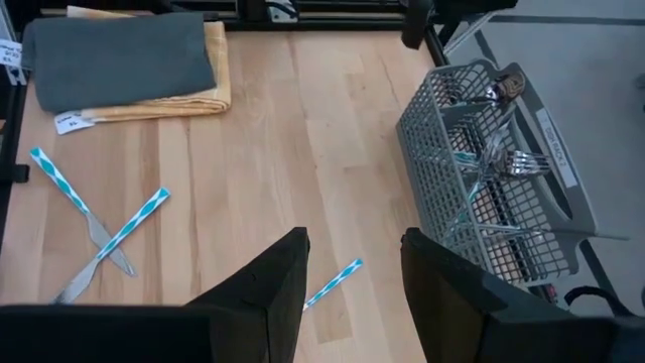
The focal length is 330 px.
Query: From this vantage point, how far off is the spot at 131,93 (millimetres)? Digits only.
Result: 505
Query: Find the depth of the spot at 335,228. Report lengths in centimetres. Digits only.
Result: 49.3
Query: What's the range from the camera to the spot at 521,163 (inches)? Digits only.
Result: 16.3
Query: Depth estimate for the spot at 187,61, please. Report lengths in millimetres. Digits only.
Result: 529
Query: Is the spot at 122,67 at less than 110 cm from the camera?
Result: Yes
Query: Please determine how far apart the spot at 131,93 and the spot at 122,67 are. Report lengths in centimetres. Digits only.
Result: 5.0
